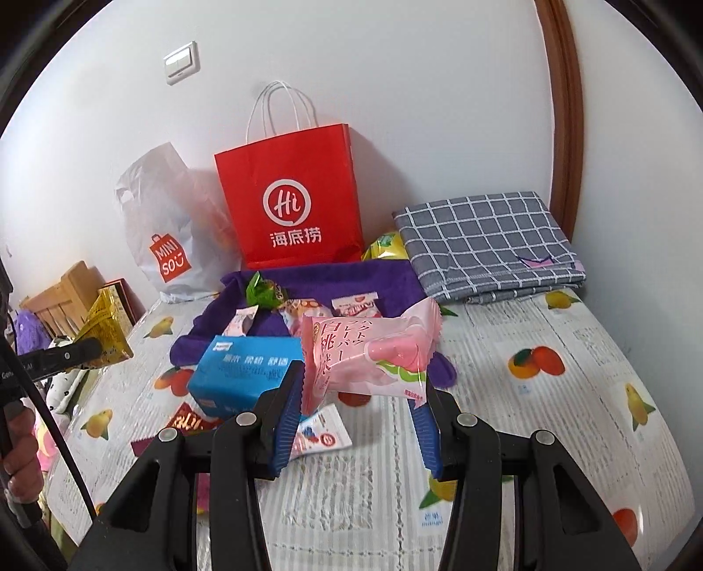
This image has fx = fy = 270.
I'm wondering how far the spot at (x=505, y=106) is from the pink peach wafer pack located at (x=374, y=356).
Just about 586 millimeters.
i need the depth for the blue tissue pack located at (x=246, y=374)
Estimated at 246 millimeters.
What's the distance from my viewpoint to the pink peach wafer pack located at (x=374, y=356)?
It's about 99 millimeters away.
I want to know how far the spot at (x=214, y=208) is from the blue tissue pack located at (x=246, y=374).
388 millimeters or so.
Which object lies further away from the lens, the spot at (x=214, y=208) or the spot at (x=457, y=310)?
The spot at (x=214, y=208) is further.
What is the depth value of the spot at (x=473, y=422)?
The camera is 74 millimeters from the spot at (x=473, y=422).
